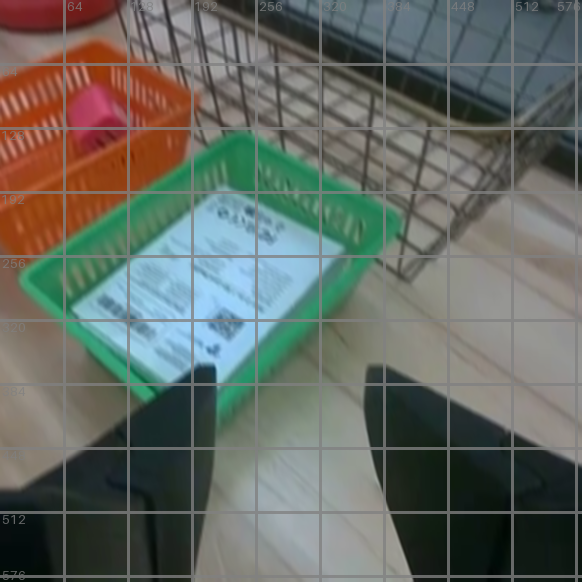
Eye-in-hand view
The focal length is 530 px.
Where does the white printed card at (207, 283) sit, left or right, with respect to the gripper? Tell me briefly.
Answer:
Going by the photo, left.
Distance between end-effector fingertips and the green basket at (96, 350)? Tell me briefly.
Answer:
Around 12.9 centimetres, I'd say.
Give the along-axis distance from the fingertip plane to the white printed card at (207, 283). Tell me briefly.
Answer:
About 15.0 centimetres, forward only.
